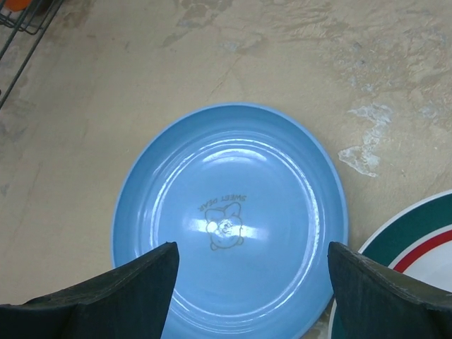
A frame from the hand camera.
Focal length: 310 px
Q: Judging by the photo, are the gripper fingertips left of the plain blue plate @ (233, 205) or right of it?
A: Right
Q: Would the fingertips go beyond being level with the plain blue plate @ (233, 205) if the gripper moved 200 mm the way it points? (yes/no)
A: Yes
